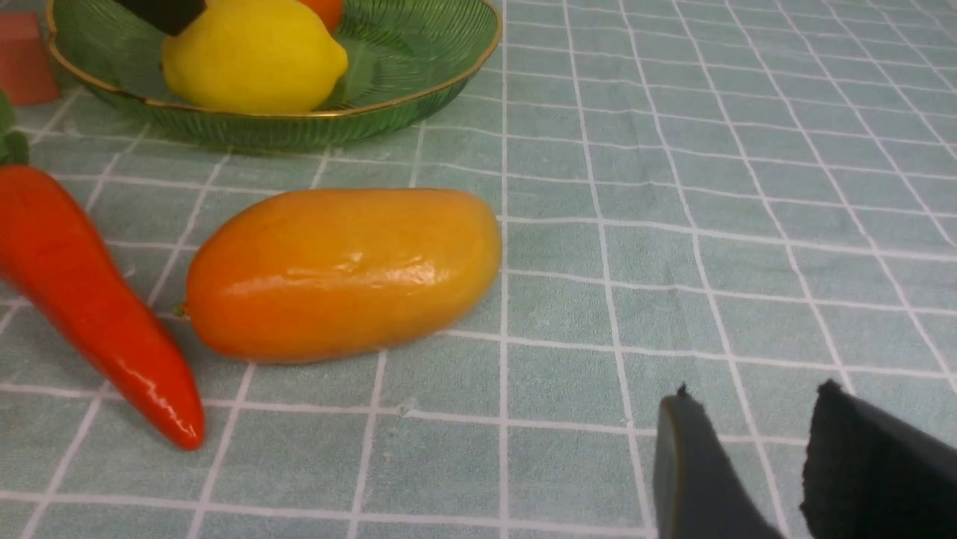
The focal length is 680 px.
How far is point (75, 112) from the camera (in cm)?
36.9
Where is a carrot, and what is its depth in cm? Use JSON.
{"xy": [90, 299], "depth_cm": 23.9}
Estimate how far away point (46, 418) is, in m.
0.234
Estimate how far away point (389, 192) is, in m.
0.268
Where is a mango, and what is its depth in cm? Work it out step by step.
Pixel: (345, 273)
Opposite edges: (187, 277), (495, 275)
Size in the image = sqrt((495 - 187)**2 + (277 - 275)**2) = 308 px
Physical size ~ 11.0 cm
Distance = focal length * physical size / size in the image = 680 * 11.0 / 308 = 24.3 cm
